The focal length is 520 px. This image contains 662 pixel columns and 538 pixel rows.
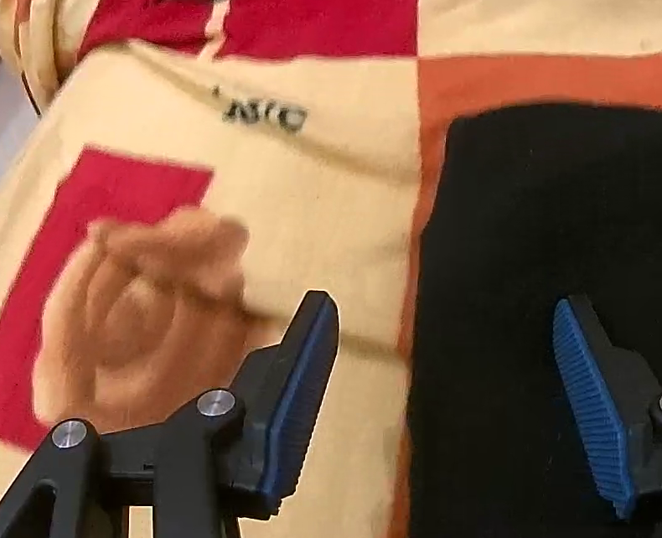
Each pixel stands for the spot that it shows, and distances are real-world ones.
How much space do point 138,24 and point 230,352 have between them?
9.09 inches

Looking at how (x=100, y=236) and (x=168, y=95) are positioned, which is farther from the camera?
(x=168, y=95)

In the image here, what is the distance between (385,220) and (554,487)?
11.5 cm

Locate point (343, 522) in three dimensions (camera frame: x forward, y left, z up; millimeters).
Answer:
(147, 0, -78)

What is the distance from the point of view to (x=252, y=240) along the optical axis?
0.662ft

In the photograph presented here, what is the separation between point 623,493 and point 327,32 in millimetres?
263

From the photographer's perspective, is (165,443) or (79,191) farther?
(79,191)

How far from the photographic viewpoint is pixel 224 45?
27.4 centimetres

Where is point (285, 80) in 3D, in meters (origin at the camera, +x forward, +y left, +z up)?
(0.249, 0.025, 0.094)

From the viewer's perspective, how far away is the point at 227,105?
24.6 centimetres

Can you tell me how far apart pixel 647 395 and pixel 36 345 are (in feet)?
0.711

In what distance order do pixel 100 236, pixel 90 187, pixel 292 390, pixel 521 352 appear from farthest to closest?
pixel 90 187 > pixel 100 236 > pixel 521 352 > pixel 292 390

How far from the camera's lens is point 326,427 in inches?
6.41

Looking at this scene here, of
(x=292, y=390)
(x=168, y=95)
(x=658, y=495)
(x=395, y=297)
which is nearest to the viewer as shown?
(x=658, y=495)

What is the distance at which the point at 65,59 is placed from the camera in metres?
0.399

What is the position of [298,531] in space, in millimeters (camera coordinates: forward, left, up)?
(147, 14, -82)

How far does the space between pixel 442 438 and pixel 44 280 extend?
18.2cm

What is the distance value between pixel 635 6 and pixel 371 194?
19.3 centimetres

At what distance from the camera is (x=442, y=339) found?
0.465 feet

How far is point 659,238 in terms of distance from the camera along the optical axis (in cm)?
12.9

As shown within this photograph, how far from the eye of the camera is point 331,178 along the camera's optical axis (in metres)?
0.211

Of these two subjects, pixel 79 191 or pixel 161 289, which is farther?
pixel 79 191

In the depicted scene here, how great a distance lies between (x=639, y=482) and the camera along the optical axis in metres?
0.062
